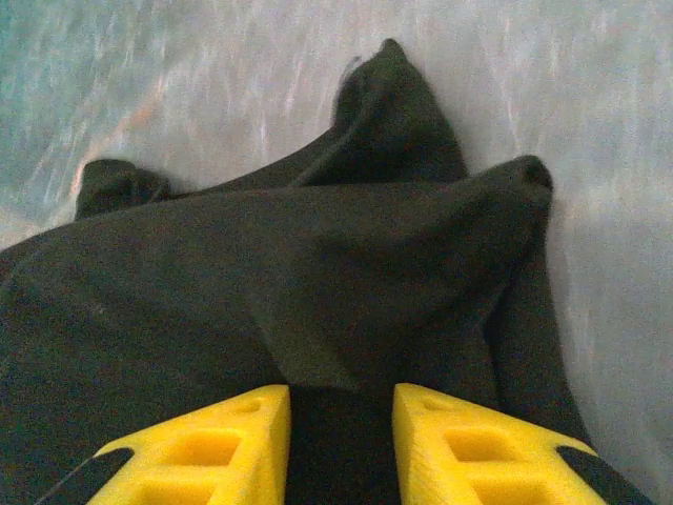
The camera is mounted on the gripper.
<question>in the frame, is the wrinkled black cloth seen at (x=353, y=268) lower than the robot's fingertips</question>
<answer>No.</answer>
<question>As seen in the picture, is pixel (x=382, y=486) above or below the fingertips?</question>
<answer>In the picture, pixel (x=382, y=486) is below the fingertips.</answer>
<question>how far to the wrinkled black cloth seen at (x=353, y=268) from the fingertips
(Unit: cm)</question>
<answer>I'd put it at 3.1 centimetres.</answer>
